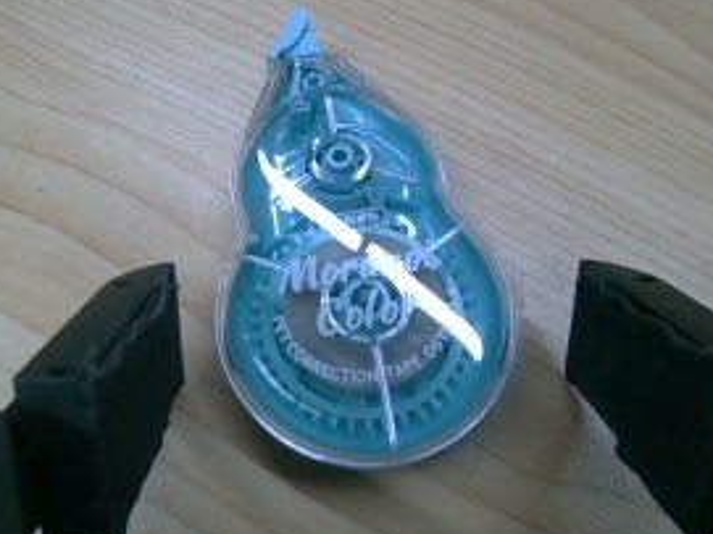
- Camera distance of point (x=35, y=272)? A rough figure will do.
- 11 centimetres
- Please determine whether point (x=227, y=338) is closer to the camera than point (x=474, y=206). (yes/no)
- yes
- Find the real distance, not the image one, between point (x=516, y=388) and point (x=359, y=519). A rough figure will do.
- 4 centimetres
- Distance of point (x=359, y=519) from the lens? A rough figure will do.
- 10 centimetres
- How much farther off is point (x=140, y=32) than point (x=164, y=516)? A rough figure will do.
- 4 centimetres
